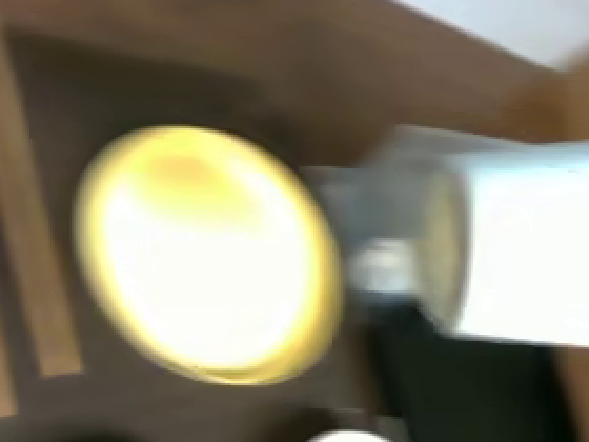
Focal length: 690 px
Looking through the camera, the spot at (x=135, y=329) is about 17.4 inches away.
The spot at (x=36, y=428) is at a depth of 15.3 inches.
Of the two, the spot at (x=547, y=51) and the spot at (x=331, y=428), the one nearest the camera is the spot at (x=331, y=428).
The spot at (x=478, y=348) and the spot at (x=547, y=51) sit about 21.8 inches from each other.
